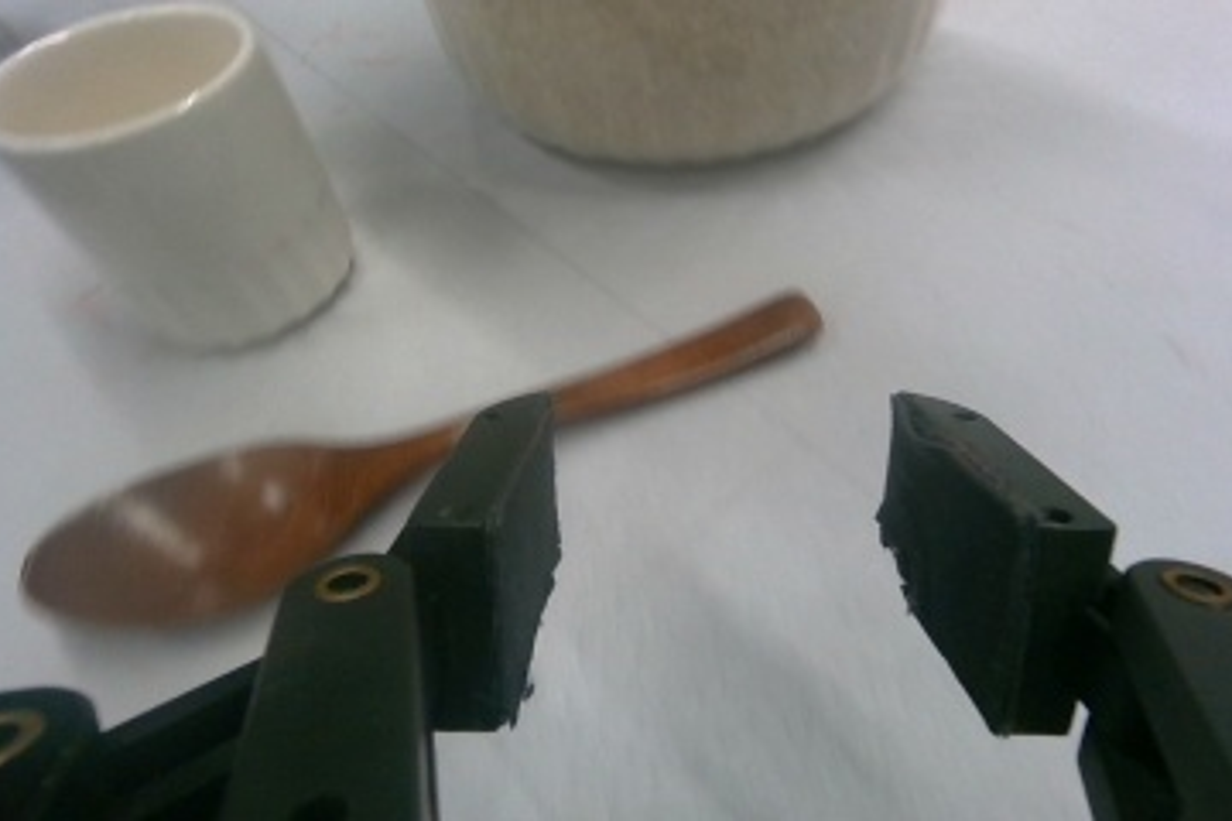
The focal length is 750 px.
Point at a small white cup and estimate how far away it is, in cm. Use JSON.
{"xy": [189, 141], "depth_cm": 16.1}
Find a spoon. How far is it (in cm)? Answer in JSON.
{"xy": [186, 549], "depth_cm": 16.6}
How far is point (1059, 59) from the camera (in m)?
0.262
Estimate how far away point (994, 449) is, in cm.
8.2
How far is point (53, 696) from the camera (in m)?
0.059
